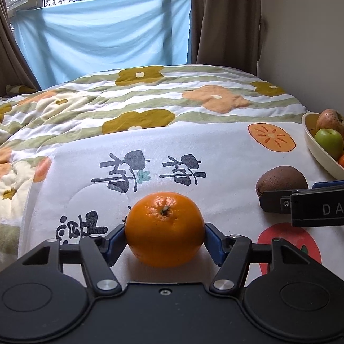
1. Tell me the width of the orange at pixel <165, 229> in the real world. Tell me briefly.
The estimated width of the orange at pixel <165, 229> is 5cm.
2. What distance is there between the cloth at pixel <222, 164> and the kiwi at pixel <281, 181>? Use a full sentence.
The distance from the cloth at pixel <222, 164> to the kiwi at pixel <281, 181> is 8cm.
3. ok so the orange at pixel <165, 229> and the flowered quilt at pixel <142, 100>, which one is further away from the camera in this shot
Use a full sentence.
From the camera's viewpoint, the farther of the orange at pixel <165, 229> and the flowered quilt at pixel <142, 100> is the flowered quilt.
